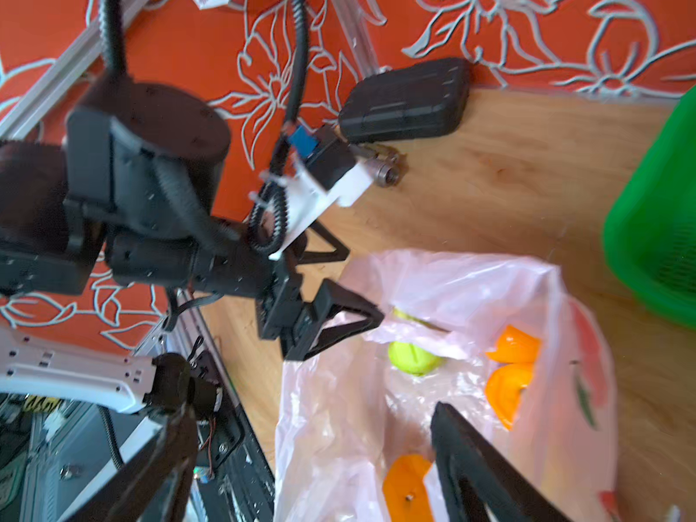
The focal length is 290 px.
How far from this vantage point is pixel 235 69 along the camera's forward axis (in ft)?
1.978

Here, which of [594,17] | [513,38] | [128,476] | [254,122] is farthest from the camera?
[254,122]

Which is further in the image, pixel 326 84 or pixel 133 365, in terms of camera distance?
pixel 326 84

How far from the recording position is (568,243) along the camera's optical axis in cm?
40.5

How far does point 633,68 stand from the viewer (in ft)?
1.494

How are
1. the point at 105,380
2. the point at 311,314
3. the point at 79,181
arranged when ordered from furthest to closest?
the point at 105,380, the point at 311,314, the point at 79,181

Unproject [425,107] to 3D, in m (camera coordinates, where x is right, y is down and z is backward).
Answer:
(0.138, -0.262, -0.547)

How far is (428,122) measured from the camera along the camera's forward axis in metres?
0.565

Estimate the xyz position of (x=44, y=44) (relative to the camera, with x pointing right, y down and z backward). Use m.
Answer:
(-0.480, -0.320, -0.405)

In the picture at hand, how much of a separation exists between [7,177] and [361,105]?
60.8 centimetres

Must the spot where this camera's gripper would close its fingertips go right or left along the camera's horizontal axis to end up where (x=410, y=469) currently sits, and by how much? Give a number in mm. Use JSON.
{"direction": "right", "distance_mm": 73}

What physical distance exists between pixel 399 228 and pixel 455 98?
0.779 feet

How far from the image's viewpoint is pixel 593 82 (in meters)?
0.498

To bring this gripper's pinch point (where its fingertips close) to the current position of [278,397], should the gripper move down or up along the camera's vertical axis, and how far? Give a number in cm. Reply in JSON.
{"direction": "down", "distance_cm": 16.2}

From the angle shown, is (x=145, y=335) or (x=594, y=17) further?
(x=145, y=335)

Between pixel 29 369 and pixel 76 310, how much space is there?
1.298 ft

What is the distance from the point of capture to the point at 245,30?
0.584 m

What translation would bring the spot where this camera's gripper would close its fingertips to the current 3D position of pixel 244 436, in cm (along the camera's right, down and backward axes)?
(-16.4, 22.2, -37.9)

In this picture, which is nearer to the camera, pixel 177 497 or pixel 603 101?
pixel 177 497

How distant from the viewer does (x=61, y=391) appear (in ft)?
1.065

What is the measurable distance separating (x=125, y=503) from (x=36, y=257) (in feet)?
0.523

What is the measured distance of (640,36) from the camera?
1.395 ft

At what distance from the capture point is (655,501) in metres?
0.283

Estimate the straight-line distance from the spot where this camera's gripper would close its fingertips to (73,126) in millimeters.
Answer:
162

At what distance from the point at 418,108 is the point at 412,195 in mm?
152

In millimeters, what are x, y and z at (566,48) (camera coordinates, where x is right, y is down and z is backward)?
(336, -307, -486)

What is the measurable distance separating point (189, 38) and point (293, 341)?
60.7cm
